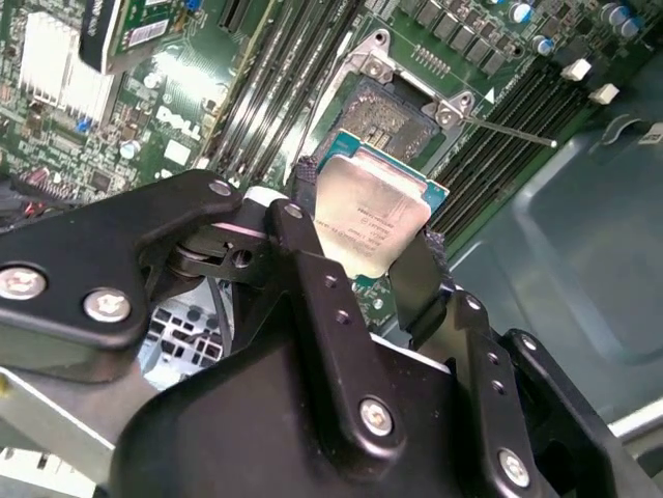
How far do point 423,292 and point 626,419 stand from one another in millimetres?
76

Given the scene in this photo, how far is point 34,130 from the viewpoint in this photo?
0.788ft

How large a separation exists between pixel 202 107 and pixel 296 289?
18.1 cm

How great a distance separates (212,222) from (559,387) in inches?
3.63

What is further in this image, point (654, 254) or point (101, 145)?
point (101, 145)

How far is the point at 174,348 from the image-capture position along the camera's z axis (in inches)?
12.26

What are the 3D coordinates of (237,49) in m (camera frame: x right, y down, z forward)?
(-0.047, -0.102, 0.211)

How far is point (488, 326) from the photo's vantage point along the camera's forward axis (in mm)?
114

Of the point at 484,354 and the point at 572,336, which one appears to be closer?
the point at 484,354

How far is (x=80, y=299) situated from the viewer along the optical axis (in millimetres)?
60

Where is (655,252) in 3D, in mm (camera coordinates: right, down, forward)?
(127, 2, 159)

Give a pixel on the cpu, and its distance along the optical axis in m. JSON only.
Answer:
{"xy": [373, 218], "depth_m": 0.147}

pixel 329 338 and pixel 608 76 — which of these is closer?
pixel 329 338

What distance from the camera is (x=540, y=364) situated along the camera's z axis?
10.4 centimetres

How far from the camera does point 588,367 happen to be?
6.23 inches

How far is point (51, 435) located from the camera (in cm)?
6.0

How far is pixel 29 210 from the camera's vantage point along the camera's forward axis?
0.866 ft

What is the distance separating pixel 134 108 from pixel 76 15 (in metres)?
0.050
